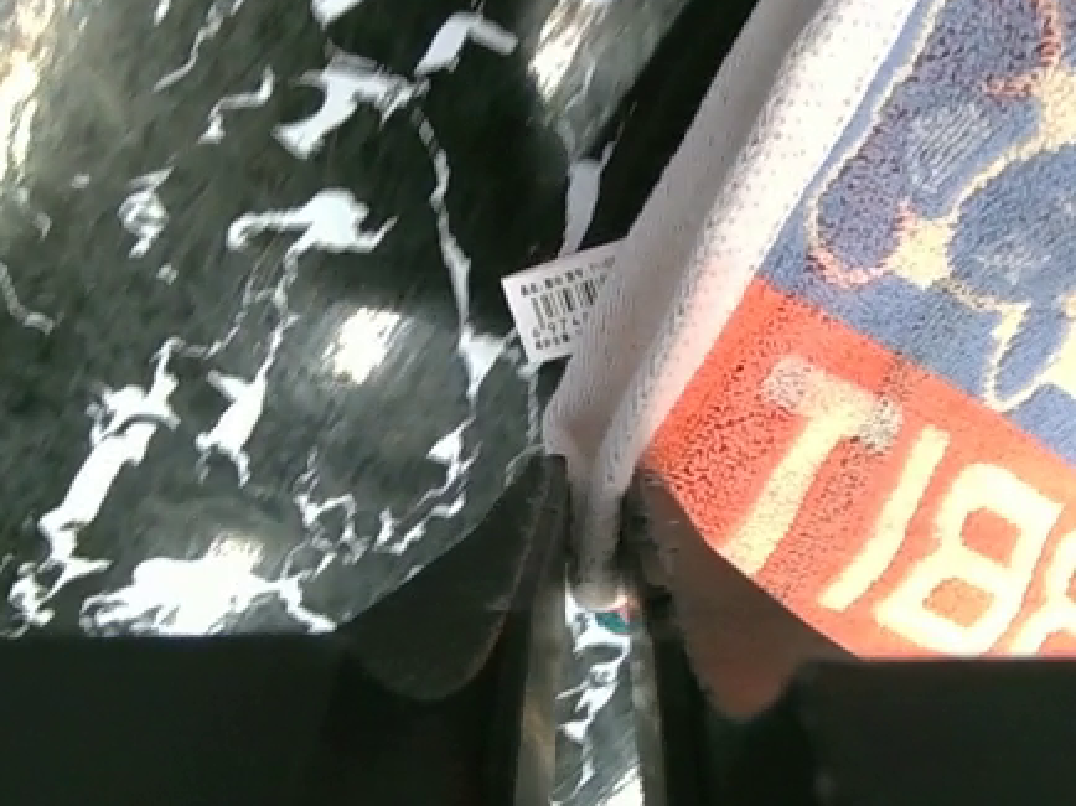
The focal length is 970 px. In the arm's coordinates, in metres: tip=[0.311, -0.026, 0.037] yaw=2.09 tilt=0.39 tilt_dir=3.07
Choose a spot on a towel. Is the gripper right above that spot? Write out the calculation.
Towel: pixel (978, 348)
Going straight down, the gripper lands at: (596, 489)
Gap right in the picture: about 0.067 m
Gap up in the picture: about 0.012 m
Picture right, in the arm's axes = (cos(yaw), sin(yaw)) = (cos(2.09), sin(2.09)) = (-0.496, 0.868)
Picture up, in the arm's axes = (-sin(yaw), cos(yaw)) = (-0.868, -0.496)
Move = gap right * picture right + gap up * picture up = 0.067 * (-0.496, 0.868) + 0.012 * (-0.868, -0.496) = (-0.044, 0.052) m
Goal = tip + move = (0.311, -0.026) + (-0.044, 0.052) = (0.267, 0.026) m
Distance to move = sqrt((-0.044)^2 + 0.052^2) = 0.068 m
Lined up (within 0.02 m)? 0.068 >= 0.02, so no
